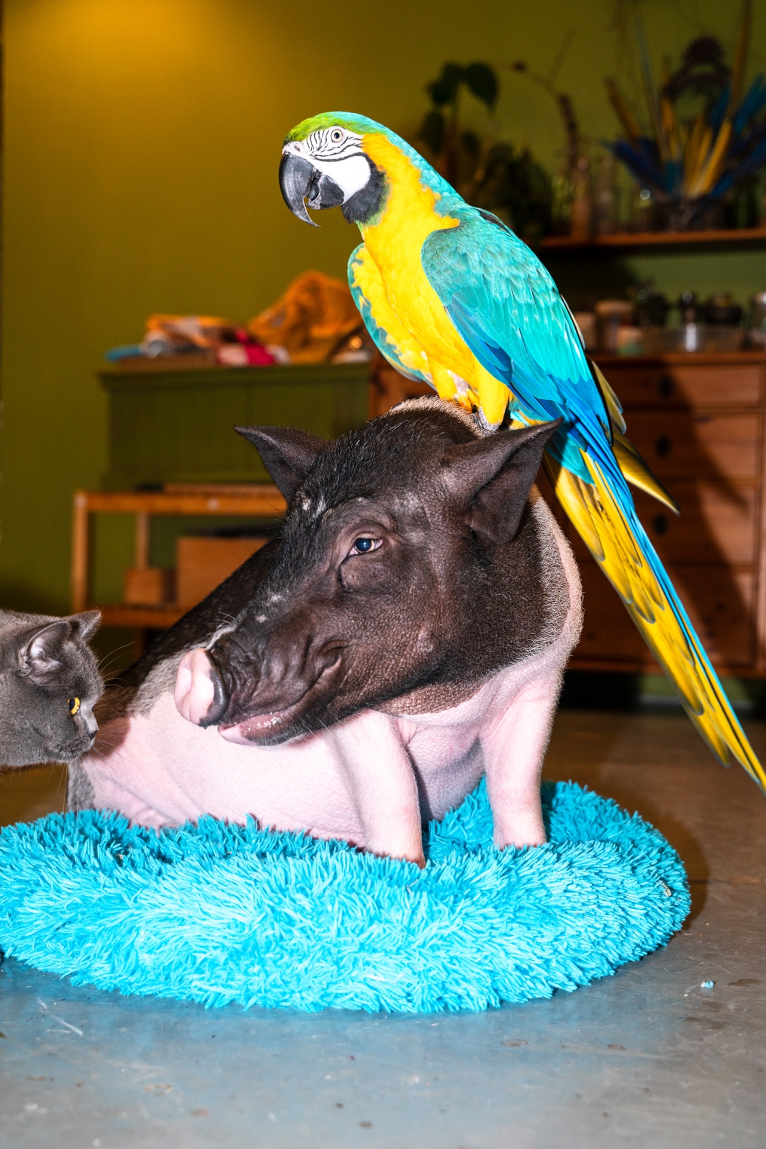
Query: How far from the camera would you say the green cabinet is (m)?
Result: 3.34 m
